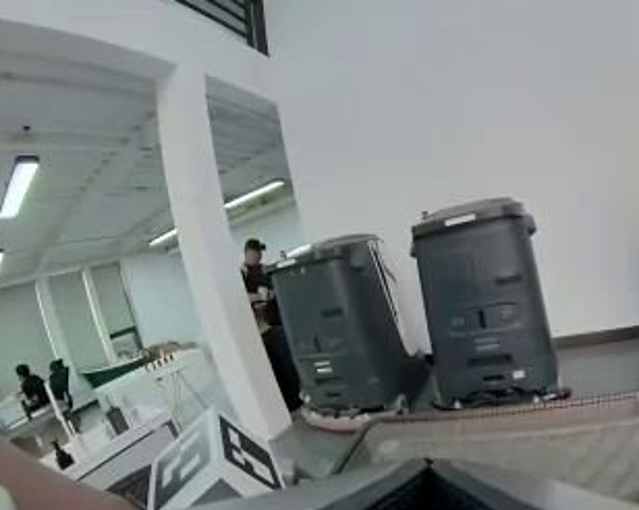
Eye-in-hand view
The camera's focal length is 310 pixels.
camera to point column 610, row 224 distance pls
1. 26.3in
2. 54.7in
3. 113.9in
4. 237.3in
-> 2. 54.7in
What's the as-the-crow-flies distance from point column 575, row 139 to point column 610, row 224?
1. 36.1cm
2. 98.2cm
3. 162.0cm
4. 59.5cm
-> 4. 59.5cm
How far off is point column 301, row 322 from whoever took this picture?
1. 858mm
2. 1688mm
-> 2. 1688mm
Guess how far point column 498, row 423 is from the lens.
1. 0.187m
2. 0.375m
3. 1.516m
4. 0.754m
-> 2. 0.375m
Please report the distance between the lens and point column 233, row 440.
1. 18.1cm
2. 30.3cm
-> 1. 18.1cm
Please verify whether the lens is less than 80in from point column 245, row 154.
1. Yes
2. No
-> 2. No
